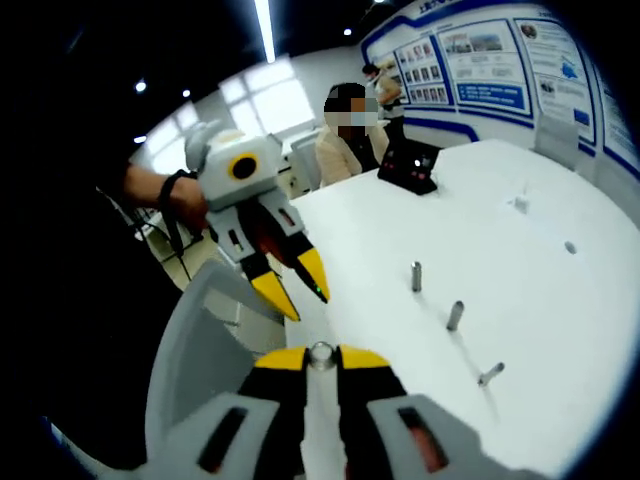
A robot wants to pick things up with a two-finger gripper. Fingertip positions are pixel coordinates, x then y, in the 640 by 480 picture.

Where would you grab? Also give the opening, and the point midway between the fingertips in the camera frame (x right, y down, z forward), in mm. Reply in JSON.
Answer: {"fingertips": [[448, 303], [462, 333]], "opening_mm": 50, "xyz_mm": [170, 90, 220]}

